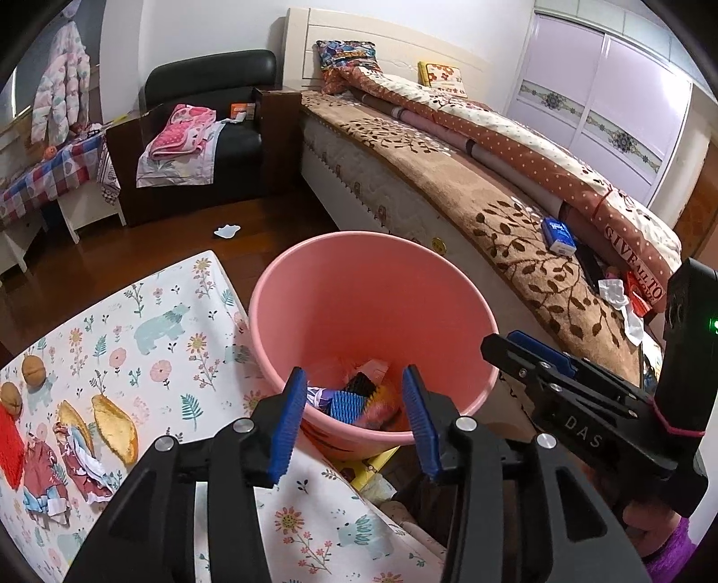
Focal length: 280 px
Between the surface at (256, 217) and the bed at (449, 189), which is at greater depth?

The surface at (256, 217)

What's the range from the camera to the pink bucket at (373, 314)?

0.362 metres

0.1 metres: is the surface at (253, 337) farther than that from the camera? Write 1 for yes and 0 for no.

1

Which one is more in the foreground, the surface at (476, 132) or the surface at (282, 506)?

The surface at (282, 506)

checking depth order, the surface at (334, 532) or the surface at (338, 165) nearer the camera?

The surface at (334, 532)

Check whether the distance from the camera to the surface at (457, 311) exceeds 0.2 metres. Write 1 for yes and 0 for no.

1

